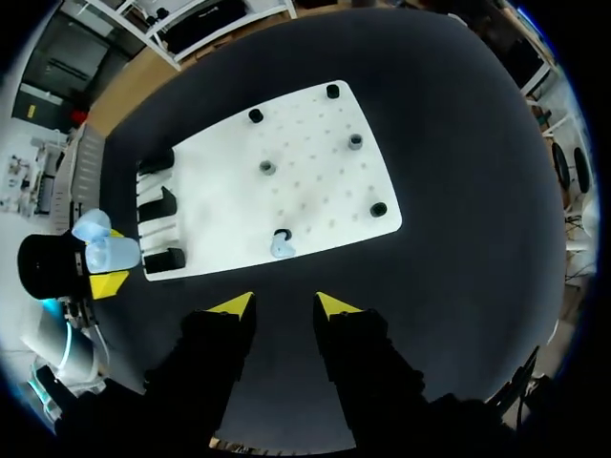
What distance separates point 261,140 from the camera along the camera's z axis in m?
0.184

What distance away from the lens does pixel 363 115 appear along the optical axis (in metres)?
0.164

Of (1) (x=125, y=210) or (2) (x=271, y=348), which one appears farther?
(1) (x=125, y=210)

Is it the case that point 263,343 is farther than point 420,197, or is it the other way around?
point 263,343

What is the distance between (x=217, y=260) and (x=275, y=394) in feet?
0.572

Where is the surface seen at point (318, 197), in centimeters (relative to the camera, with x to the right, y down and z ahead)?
(2.2, -2.1, 16.8)

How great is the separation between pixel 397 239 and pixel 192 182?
0.211 meters

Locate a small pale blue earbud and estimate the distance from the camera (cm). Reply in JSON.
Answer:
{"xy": [282, 246], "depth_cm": 13.9}

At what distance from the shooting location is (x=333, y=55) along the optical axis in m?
0.179

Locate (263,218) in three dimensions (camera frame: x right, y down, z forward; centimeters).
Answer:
(-2.6, -0.4, 17.8)

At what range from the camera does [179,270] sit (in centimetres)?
19.7

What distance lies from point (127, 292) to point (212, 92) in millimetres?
328

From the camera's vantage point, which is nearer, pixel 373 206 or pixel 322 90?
pixel 373 206

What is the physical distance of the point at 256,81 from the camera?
0.198m

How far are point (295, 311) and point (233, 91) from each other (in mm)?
258

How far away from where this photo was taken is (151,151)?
9.10 inches

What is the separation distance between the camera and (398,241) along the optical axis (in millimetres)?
157

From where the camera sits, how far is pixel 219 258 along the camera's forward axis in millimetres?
186
